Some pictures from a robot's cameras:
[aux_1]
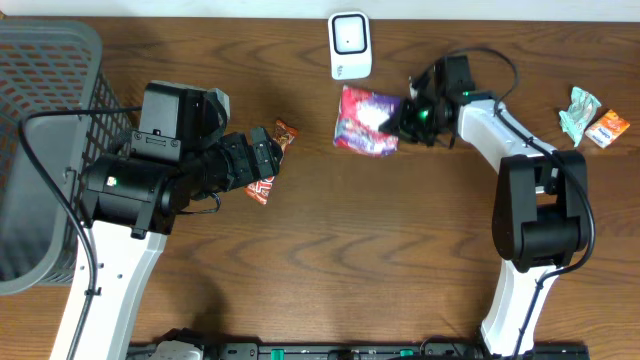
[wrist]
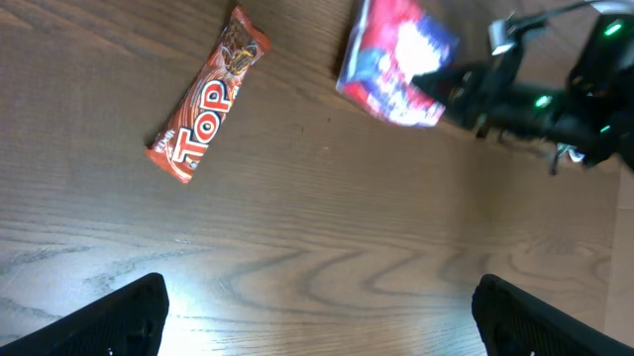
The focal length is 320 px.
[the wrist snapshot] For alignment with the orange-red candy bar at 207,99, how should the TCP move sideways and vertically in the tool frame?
11.0 cm left, then 0.3 cm up

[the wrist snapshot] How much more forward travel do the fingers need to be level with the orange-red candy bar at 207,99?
24.6 cm

